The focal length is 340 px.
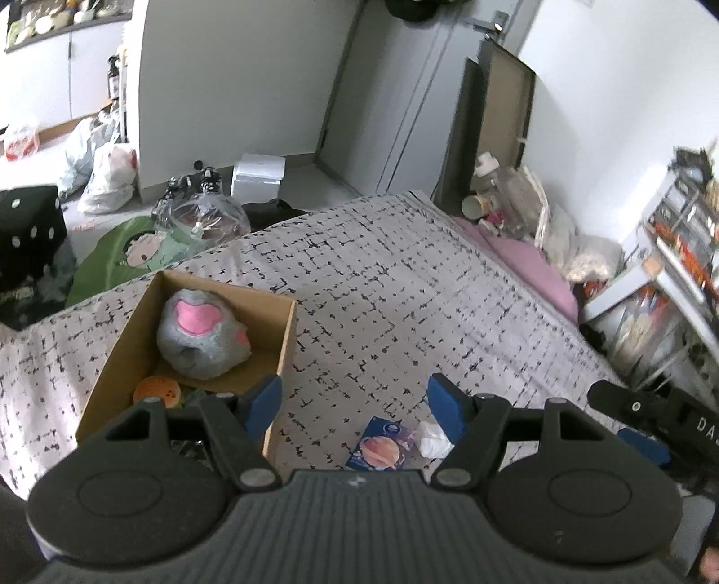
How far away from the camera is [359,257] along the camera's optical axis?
0.522m

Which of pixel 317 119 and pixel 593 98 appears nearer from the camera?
pixel 593 98

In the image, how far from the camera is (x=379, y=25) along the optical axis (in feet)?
3.448

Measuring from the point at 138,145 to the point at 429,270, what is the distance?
1145 millimetres

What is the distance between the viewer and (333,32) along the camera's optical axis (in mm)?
1098

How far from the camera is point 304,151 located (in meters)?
1.547

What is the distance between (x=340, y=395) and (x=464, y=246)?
1.281ft

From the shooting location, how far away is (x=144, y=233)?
100.2 cm

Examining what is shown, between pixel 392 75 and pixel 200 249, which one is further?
pixel 392 75

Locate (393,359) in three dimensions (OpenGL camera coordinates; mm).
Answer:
(48, -75, -415)

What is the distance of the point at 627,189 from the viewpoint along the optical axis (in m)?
0.698

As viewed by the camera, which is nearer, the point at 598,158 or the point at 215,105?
the point at 598,158

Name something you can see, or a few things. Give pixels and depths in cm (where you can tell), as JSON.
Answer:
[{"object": "grey-and-pink plush paw", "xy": [201, 332], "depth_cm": 28.1}, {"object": "cardboard box", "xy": [283, 341]}, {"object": "orange ball", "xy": [157, 389], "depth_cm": 27.6}, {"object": "patterned bedspread", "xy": [405, 293], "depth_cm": 49.6}, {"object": "small blue packet", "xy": [380, 445], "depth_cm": 30.6}, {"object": "crumpled white wad", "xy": [432, 439], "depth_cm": 31.4}]

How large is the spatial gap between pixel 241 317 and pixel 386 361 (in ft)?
0.604

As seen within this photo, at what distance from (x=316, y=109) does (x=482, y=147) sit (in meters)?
0.992

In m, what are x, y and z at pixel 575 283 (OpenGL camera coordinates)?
(0.548, 0.042, -0.704)

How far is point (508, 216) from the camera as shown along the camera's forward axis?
30.73 inches

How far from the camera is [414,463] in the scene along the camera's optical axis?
12.43 inches
